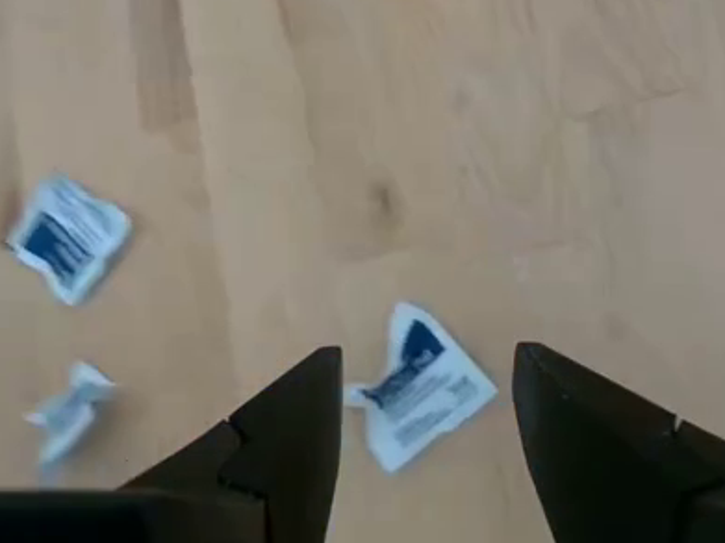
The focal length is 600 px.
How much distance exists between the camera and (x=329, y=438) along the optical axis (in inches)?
3.43

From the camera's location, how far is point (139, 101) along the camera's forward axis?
10.22 inches

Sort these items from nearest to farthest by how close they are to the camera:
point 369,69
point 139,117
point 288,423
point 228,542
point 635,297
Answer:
point 228,542, point 288,423, point 635,297, point 369,69, point 139,117

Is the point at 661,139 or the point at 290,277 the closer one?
the point at 661,139

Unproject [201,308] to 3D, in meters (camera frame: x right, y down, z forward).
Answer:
(-0.065, 0.015, 0.243)

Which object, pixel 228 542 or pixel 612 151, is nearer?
pixel 228 542

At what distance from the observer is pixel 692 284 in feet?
0.641

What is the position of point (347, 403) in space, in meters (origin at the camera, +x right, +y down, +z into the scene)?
(-0.005, 0.049, 0.223)

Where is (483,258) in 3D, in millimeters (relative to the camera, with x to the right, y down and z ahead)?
(43, -5, 214)

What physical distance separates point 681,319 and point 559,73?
95mm

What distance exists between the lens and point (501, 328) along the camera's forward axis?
0.210 metres

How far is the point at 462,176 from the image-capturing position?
0.719 feet

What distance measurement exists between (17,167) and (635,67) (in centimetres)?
26.4

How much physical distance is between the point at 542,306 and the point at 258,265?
109 mm

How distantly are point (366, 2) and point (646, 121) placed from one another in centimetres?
11.5

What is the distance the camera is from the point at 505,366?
0.209 meters

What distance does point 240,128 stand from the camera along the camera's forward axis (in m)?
0.246

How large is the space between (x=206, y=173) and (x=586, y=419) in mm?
204

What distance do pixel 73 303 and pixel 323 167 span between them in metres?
0.124

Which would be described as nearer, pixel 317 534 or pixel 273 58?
pixel 317 534

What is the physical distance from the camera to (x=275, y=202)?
9.37 inches

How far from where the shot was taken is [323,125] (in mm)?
236

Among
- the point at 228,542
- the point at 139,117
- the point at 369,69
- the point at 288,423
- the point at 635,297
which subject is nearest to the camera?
the point at 228,542
